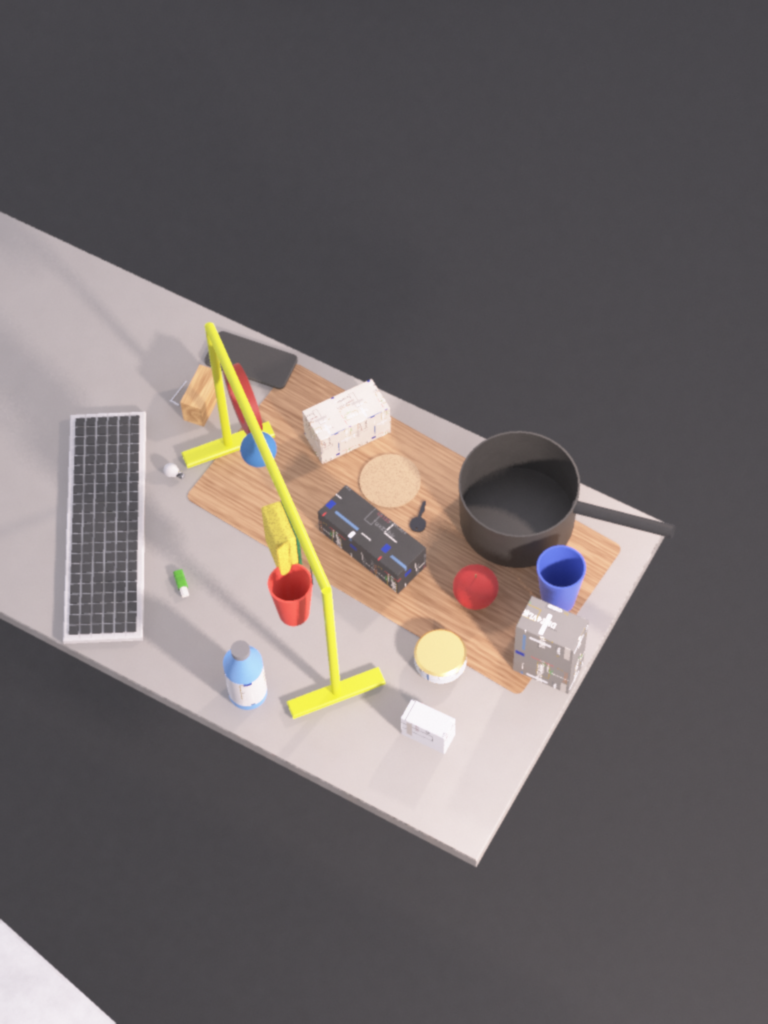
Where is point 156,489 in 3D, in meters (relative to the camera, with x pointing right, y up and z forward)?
(-0.388, 0.038, 3.882)

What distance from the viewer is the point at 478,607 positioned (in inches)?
146.49

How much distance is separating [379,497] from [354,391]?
0.186 metres

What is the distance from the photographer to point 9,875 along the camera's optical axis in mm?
4442

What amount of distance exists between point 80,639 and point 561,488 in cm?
84.5

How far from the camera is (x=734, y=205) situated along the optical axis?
517.9cm

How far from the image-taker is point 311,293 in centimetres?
508.8

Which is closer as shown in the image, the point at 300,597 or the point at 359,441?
the point at 300,597

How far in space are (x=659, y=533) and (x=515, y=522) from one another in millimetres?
276

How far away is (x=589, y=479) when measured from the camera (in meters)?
4.842

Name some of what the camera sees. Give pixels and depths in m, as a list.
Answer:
- pot (527,500): 3.849 m

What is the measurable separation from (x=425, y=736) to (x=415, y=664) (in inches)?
5.42

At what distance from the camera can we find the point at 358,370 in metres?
4.987

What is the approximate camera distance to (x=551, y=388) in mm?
4954

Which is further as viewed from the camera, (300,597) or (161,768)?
(161,768)

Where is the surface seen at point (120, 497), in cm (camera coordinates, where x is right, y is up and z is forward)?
(-44.6, 2.5, 385.6)

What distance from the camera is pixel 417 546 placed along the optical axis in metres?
3.739

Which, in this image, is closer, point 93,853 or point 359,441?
point 359,441
